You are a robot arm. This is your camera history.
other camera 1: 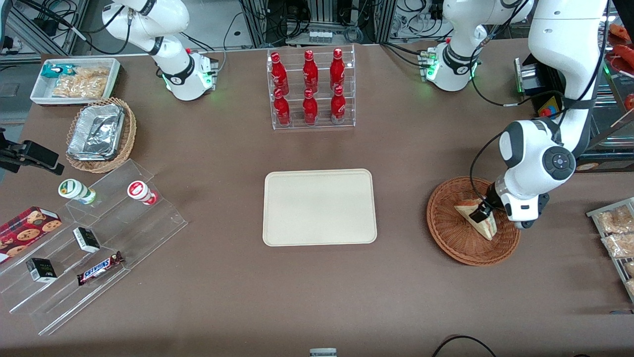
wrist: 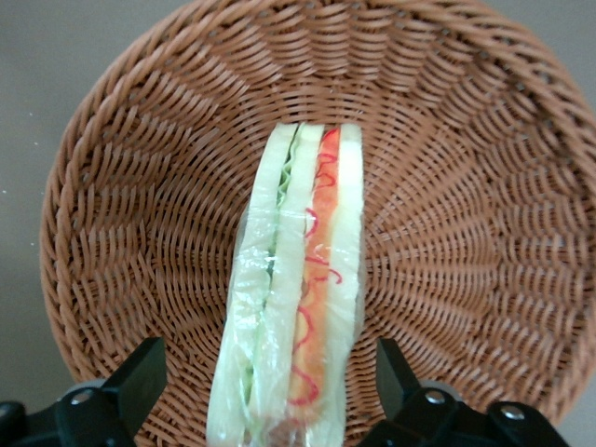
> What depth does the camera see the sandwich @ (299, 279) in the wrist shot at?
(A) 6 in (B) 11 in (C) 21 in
A
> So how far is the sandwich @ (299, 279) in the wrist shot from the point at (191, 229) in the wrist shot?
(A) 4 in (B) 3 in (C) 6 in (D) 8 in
A
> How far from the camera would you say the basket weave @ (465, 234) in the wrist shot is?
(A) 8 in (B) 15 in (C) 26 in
A
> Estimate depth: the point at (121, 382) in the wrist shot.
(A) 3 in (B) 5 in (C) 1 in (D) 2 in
B
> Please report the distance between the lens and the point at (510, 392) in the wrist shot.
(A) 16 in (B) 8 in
B
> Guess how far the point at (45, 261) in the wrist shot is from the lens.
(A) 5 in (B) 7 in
B
